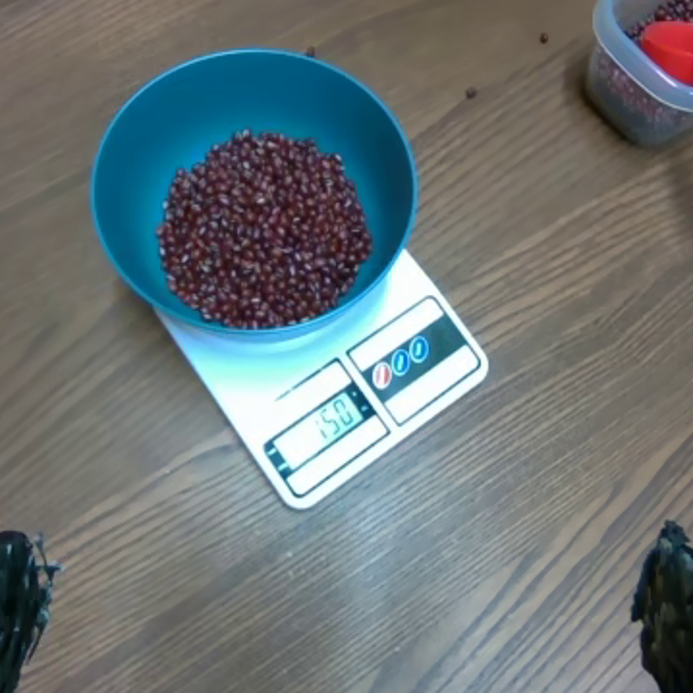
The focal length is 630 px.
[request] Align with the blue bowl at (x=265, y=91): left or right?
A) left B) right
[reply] A) left
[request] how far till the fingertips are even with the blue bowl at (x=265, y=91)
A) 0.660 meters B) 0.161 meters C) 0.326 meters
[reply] C) 0.326 meters
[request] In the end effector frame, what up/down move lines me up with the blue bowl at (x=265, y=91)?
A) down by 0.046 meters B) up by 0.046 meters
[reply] B) up by 0.046 meters
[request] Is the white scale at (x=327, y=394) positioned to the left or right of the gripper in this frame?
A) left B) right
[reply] A) left
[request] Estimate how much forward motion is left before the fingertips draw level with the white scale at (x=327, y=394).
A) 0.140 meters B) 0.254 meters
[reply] B) 0.254 meters
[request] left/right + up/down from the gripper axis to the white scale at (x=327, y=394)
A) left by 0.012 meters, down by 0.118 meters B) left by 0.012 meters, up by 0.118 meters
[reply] A) left by 0.012 meters, down by 0.118 meters
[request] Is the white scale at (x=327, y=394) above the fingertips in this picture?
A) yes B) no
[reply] A) yes
